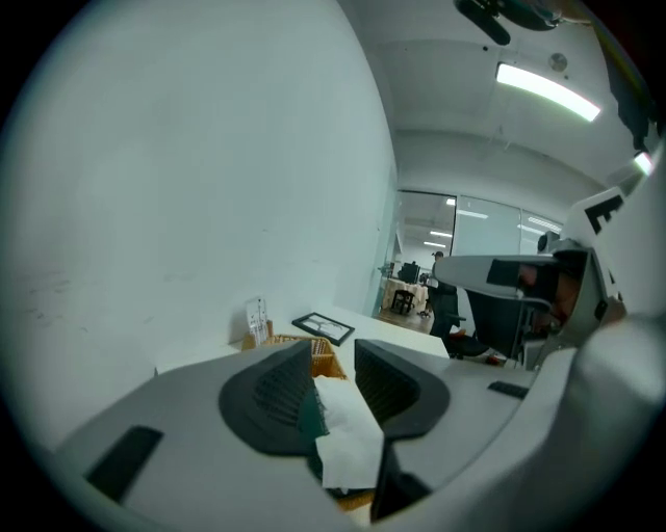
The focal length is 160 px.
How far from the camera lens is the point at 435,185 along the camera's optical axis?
1862 millimetres

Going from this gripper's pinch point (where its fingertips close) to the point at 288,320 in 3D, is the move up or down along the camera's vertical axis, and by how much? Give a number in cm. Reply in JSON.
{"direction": "down", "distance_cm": 15.1}

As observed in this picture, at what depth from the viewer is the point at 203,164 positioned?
8.24 inches

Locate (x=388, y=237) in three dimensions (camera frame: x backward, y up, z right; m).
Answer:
(-1.741, 0.320, 0.633)

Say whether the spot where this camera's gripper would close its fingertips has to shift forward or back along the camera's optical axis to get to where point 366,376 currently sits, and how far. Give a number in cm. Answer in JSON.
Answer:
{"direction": "back", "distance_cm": 1.8}

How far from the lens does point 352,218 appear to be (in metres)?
0.863

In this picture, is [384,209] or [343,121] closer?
[343,121]

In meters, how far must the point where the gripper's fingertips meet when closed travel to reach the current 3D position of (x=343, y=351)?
0.384

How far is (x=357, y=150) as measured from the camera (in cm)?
74.4

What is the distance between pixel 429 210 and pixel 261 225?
2.985 meters

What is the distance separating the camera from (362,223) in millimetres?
1036

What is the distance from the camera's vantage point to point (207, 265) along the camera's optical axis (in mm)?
267

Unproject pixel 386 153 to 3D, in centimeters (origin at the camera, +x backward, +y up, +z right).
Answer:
(-130.6, 110.4, 51.7)

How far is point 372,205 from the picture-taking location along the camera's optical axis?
1.151 m

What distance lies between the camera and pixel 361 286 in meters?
1.334

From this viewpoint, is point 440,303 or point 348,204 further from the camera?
point 440,303

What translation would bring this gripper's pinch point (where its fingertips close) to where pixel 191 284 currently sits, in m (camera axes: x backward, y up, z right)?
(-0.133, 0.016, -0.285)

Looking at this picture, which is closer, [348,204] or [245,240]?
[245,240]

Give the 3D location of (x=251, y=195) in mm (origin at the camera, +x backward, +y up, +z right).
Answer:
(-322, 161, -192)

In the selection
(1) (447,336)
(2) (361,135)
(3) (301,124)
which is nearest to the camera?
(3) (301,124)

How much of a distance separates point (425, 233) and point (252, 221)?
3.401m

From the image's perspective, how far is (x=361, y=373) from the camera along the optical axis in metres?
0.097

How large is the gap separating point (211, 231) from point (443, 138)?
3029 millimetres

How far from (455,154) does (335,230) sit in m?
2.482

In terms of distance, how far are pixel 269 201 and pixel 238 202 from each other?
0.086m

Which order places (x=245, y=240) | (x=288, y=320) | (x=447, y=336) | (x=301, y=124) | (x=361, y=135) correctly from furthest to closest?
1. (x=447, y=336)
2. (x=361, y=135)
3. (x=288, y=320)
4. (x=301, y=124)
5. (x=245, y=240)

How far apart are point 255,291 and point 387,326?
23.15 inches
